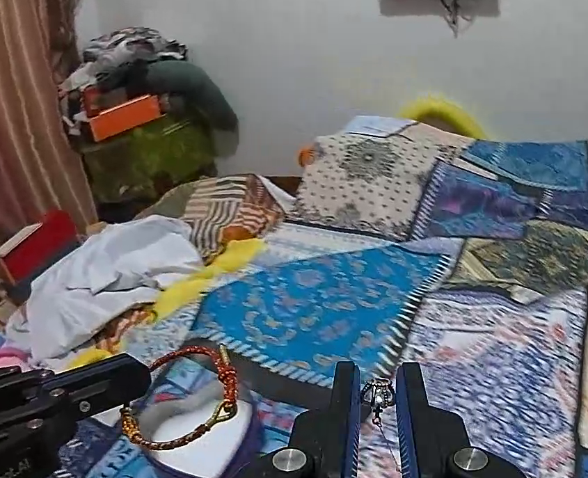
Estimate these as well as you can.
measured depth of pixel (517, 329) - 0.31 m
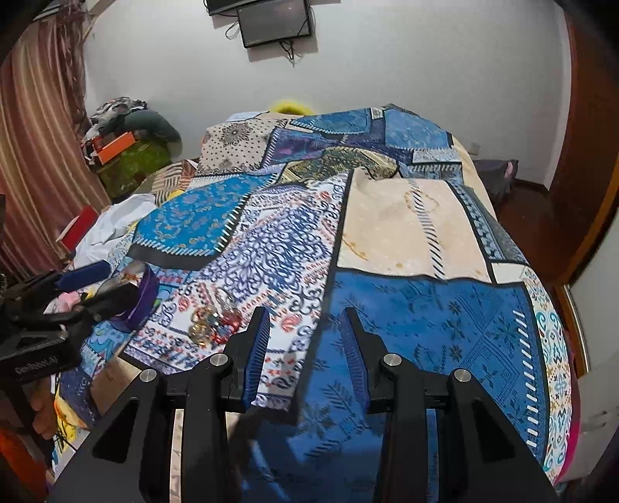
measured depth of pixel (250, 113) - 0.73 m
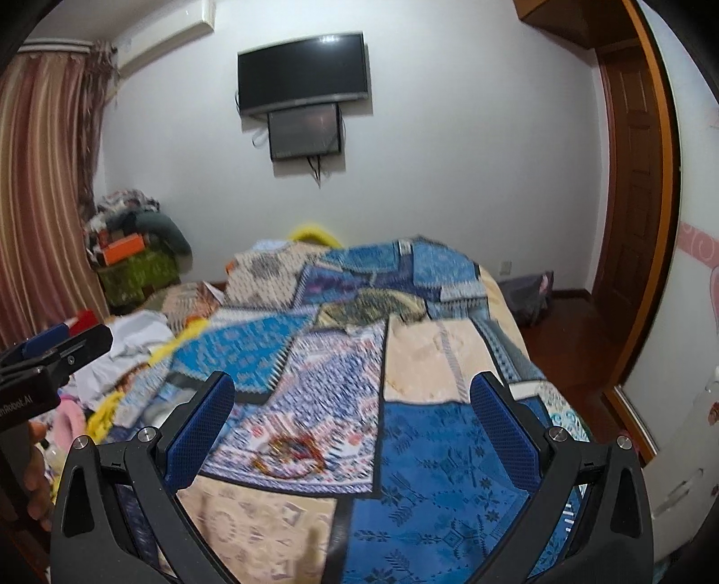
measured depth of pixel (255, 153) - 1.41 m
